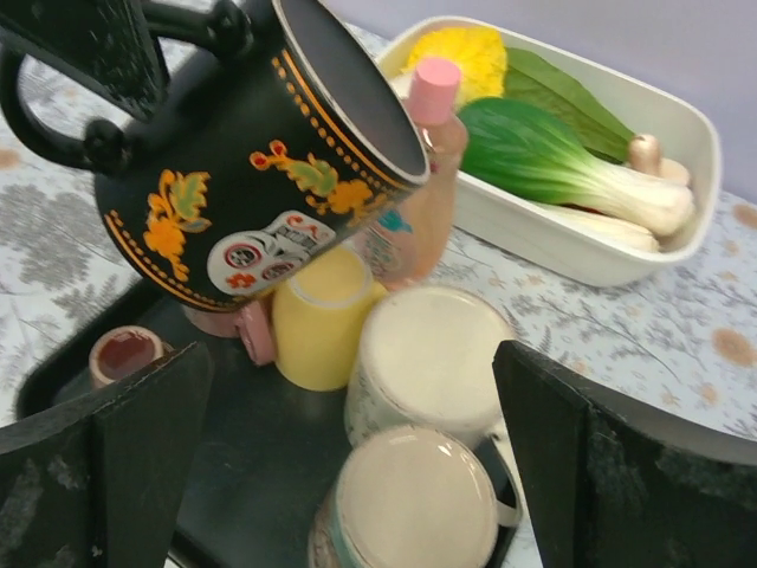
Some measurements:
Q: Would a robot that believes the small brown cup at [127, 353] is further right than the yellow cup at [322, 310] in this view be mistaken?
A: Yes
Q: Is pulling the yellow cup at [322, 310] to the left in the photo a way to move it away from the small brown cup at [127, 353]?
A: No
